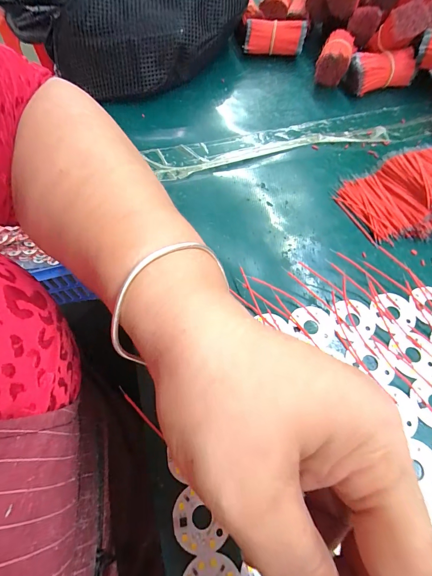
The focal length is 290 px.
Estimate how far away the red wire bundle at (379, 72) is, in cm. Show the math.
Opposite edges: (343, 77), (416, 70)
Physical size ≈ 8.3 cm
Apparent size = √((416 - 343)² + (77 - 70)²) = 73 px
Depth = focal length · physical size / apparent size = 290 · 8.3 / 73 = 33.0 cm
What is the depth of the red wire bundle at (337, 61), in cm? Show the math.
Opposite edges: (347, 31), (322, 86)
Physical size ≈ 7.0 cm
Apparent size = √((347 - 322)² + (86 - 31)²) = 60 px
Depth = focal length · physical size / apparent size = 290 · 7.0 / 60 = 33.8 cm
